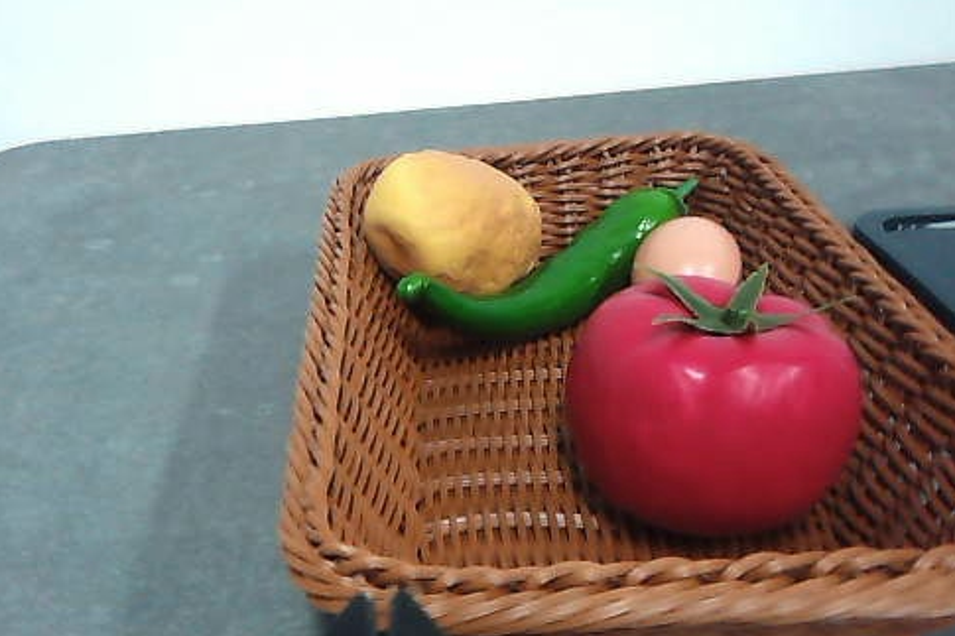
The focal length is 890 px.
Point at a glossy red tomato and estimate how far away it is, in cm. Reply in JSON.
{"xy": [711, 434], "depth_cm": 23.9}
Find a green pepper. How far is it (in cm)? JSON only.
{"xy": [568, 286], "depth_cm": 37.8}
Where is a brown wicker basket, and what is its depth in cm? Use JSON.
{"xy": [436, 487], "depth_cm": 31.1}
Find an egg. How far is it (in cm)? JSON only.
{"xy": [690, 245], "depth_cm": 36.4}
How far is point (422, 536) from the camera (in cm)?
29.2
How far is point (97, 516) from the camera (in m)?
0.33
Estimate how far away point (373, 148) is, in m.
0.64
